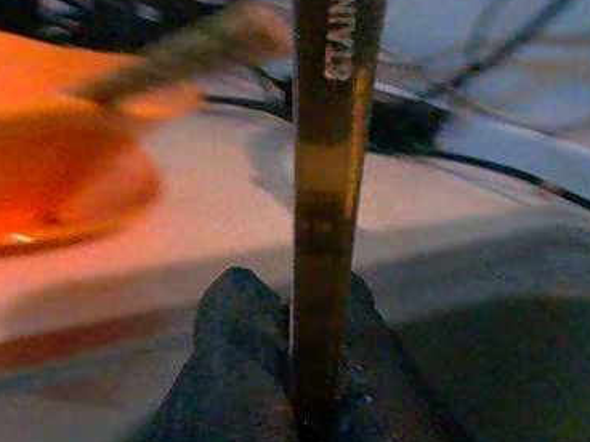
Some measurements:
The spot at pixel <98, 15> vs the spot at pixel <132, 180>: how much deeper into the scene is the first? About 32.6 centimeters
The spot at pixel <169, 192> vs the spot at pixel <390, 353>: how much deeper into the scene is the first? About 26.3 centimeters
The spot at pixel <44, 386> vs the spot at pixel <230, 441>: how much deeper into the scene is the first? About 11.4 centimeters
From the spot at pixel <340, 402>, how far is the gold-coloured stainless utensil @ <332, 114>? About 3.0 centimeters
Report the point-to-point distance between the spot at pixel <390, 353> and the spot at pixel <230, 441>. About 2.3 centimeters
Please report the distance between the lens and the gold-coloured stainless utensil @ <332, 114>. About 6.4 centimeters
